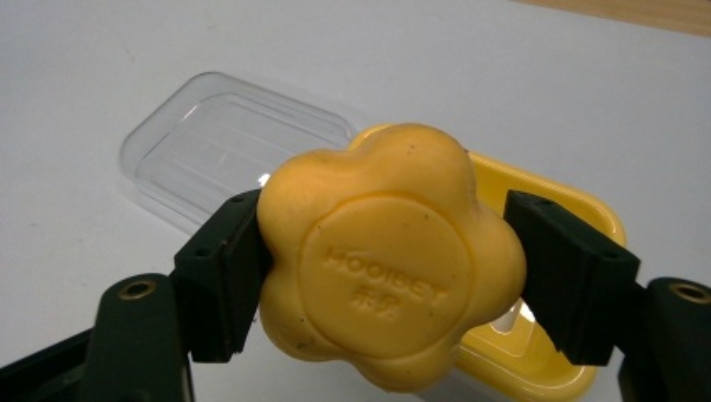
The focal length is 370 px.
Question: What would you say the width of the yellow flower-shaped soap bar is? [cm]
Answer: 5.4 cm.

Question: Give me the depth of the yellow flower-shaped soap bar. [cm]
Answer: 7.3 cm.

